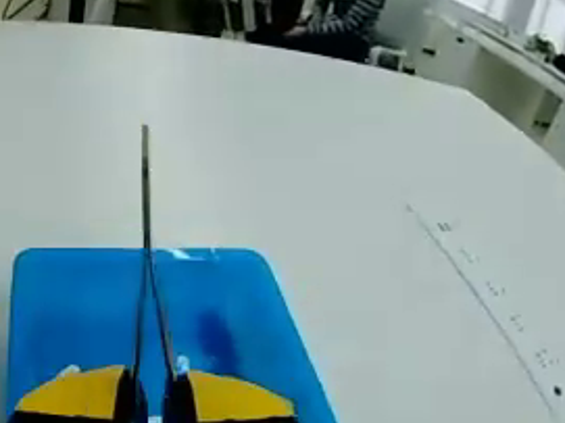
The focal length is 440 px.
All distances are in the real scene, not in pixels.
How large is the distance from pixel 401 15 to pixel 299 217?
2176 millimetres

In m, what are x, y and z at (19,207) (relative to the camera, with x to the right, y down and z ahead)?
(-0.171, -0.001, 0.254)

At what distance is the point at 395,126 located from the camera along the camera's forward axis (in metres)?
0.606

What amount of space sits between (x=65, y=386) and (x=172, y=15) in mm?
2842

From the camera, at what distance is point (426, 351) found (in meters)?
0.281

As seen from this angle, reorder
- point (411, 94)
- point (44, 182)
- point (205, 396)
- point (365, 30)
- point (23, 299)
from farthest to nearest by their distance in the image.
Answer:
point (365, 30) > point (411, 94) > point (44, 182) > point (23, 299) > point (205, 396)

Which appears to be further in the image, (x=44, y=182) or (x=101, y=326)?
(x=44, y=182)

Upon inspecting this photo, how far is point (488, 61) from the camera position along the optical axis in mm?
2698

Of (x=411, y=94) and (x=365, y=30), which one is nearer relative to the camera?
(x=411, y=94)

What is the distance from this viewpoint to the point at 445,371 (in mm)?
271

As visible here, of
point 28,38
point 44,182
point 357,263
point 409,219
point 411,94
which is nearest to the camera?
point 44,182

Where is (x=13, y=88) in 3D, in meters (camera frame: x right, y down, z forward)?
(-0.265, -0.124, 0.370)

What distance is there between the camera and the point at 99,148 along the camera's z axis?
337 millimetres

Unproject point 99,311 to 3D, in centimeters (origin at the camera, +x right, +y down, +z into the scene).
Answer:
(-8.8, 5.1, 20.0)

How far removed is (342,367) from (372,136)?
1.161 feet

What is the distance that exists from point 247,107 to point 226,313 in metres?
0.319

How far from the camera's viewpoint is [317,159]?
1.467ft

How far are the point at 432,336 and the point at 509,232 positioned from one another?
243 millimetres

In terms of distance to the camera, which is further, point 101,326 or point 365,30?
point 365,30

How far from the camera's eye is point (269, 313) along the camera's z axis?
7.99 inches

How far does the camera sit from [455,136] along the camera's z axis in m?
0.672

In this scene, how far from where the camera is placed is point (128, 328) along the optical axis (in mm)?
213

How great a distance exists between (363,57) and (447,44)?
1280 millimetres
